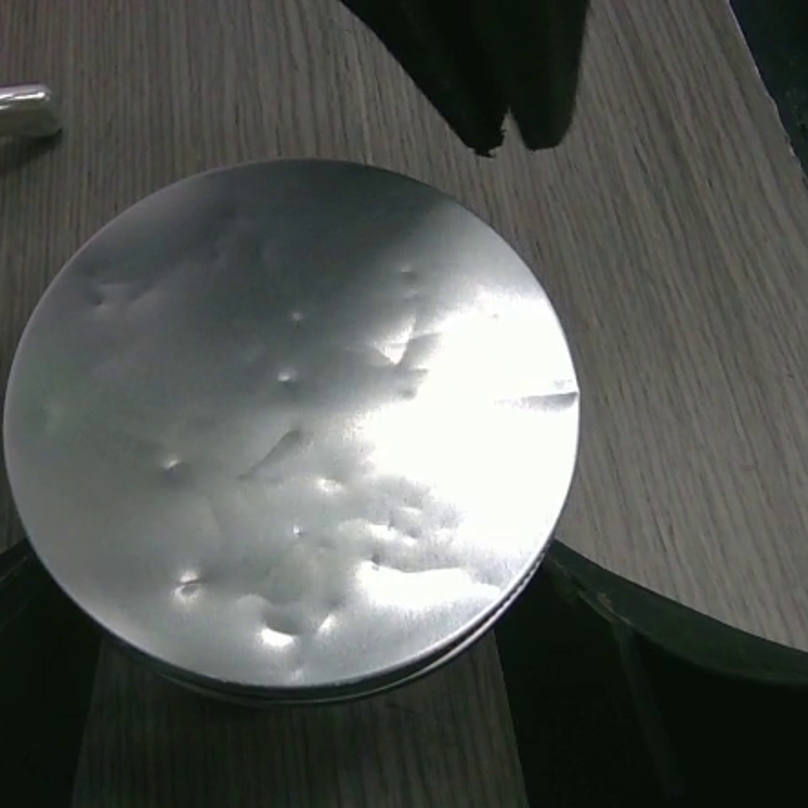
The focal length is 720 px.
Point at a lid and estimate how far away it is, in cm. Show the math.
Pixel: (290, 396)
Endpoints: (4, 426), (577, 426)
Span in pixels = 577 − 4 = 573 px
Physical span ≈ 7.8 cm
Depth = focal length × physical span / span in pixels = 720 × 7.8 / 573 = 9.8 cm
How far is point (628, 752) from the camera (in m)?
0.08
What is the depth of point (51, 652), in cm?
11.1
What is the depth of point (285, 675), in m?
0.09
